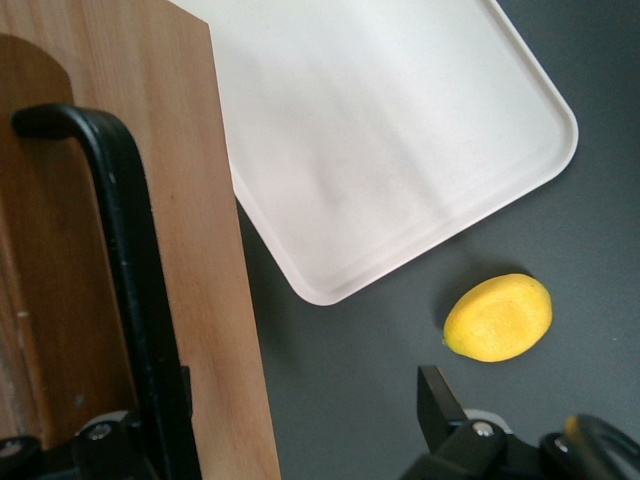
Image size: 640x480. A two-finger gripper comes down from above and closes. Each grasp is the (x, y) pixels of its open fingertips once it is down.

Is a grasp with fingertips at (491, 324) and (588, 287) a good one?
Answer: No

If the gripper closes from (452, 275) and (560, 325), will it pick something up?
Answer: Yes

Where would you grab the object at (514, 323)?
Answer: [[437, 314], [555, 304]]

